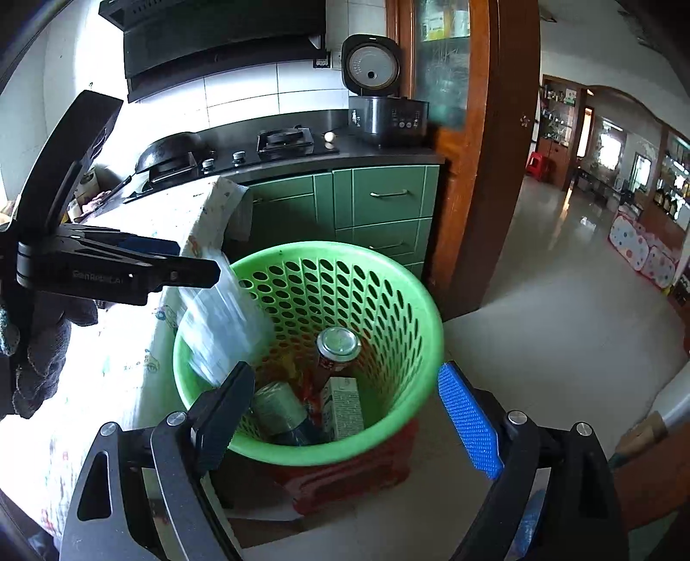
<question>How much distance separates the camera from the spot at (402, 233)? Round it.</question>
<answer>~38 inches.</answer>
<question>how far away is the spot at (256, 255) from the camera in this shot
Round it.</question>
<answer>~13 inches.</answer>
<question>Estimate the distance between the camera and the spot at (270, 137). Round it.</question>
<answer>~31 inches.</answer>
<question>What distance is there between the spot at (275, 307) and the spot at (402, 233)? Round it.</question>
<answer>~28 inches.</answer>
